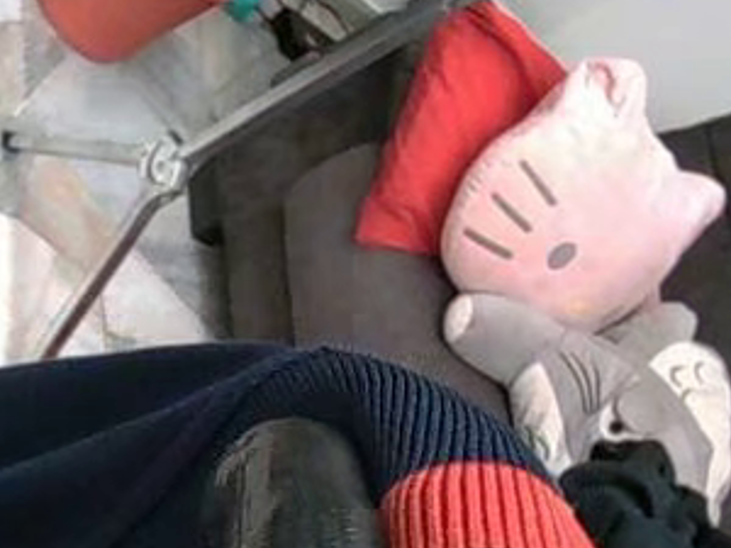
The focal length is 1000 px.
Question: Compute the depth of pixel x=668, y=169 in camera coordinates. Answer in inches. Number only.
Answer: 52

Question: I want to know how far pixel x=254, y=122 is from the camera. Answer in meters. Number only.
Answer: 1.13

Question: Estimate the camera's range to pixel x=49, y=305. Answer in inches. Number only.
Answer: 51

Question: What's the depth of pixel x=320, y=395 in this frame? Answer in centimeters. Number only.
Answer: 10

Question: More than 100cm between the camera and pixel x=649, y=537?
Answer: Nope.

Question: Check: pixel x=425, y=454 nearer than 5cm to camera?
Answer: Nope.

